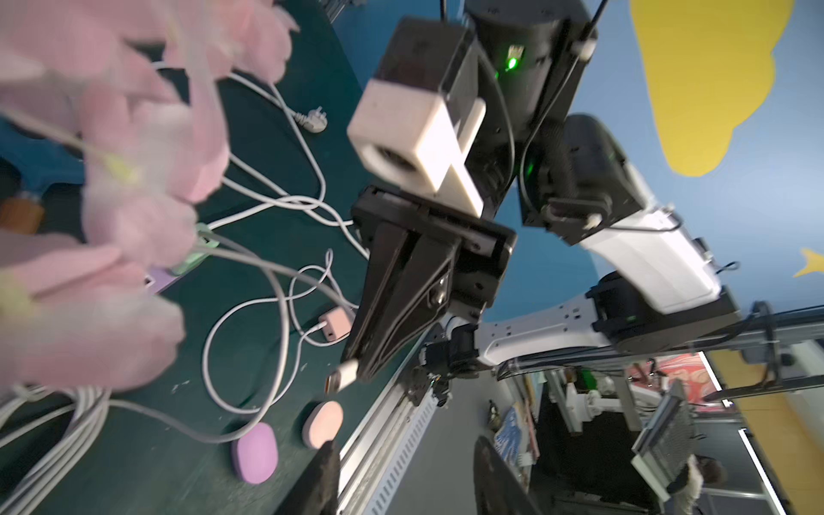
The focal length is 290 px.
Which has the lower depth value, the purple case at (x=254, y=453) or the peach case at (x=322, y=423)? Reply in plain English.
The purple case, I think.
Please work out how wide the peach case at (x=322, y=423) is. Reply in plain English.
I'd say 5 centimeters.
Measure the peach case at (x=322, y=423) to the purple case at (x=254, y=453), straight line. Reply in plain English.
It comes to 9 centimeters.
